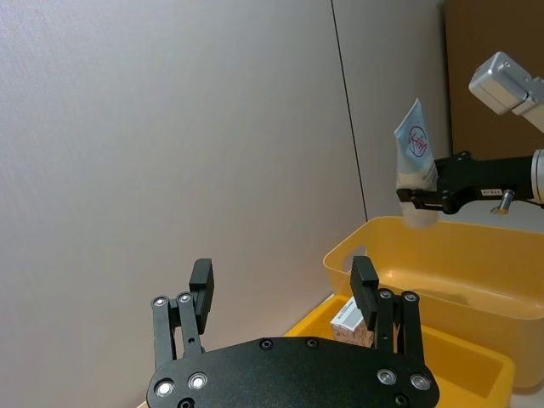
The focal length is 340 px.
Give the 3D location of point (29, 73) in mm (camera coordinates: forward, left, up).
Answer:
(310, 227, 124)

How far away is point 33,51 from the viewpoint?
12.22 inches

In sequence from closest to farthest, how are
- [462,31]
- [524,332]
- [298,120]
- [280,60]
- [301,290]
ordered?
[524,332], [280,60], [298,120], [301,290], [462,31]

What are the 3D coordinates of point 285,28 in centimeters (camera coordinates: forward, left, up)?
(51.2, -2.2, 27.2)

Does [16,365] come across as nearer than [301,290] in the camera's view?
Yes

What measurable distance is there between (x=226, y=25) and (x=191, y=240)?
0.949 feet

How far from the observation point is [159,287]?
0.418m

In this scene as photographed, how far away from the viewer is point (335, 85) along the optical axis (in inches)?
23.83

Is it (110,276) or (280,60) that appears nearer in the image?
(110,276)

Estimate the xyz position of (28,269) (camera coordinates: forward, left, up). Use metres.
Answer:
(0.324, 0.238, -0.063)

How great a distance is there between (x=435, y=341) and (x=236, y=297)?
27.3cm

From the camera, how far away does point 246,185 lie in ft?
1.618

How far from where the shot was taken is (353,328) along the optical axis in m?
0.408

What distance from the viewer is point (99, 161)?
0.358m

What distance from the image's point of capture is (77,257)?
1.156 feet

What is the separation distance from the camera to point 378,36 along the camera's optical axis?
68.0 cm

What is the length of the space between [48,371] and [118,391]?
86 mm

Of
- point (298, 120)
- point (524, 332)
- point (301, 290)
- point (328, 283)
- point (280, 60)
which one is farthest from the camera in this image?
point (328, 283)

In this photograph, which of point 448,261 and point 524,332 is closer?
point 524,332

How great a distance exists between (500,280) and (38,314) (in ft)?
2.093

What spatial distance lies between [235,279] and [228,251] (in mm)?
46

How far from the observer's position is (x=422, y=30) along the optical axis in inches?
31.51

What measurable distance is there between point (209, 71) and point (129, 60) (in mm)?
103
